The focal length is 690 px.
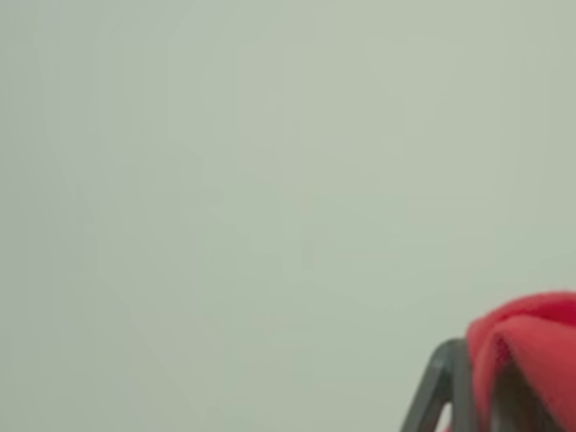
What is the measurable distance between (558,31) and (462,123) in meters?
0.247

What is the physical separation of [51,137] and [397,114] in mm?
355

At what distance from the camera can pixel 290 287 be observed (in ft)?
2.353

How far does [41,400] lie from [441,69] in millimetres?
567

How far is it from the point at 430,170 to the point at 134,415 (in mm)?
415

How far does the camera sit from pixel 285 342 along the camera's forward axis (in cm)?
69.5

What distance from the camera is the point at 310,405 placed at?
2.232ft

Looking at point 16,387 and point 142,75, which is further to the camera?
point 142,75

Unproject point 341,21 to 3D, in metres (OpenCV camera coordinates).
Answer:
(0.066, -0.225, 0.841)

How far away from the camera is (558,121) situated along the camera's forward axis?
0.893 m

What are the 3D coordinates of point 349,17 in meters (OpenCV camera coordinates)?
(0.076, -0.232, 0.846)

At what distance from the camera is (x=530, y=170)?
853 millimetres

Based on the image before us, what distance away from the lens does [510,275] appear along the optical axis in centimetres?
79.3

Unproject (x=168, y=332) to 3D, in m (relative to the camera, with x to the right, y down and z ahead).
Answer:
(-0.106, 0.109, 0.671)

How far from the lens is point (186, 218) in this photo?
714 millimetres

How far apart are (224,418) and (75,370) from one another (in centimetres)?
13.0

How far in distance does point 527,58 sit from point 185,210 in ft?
1.662

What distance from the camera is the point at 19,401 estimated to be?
620 mm

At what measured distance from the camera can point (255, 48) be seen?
80.5cm

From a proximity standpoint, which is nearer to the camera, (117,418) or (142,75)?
(117,418)
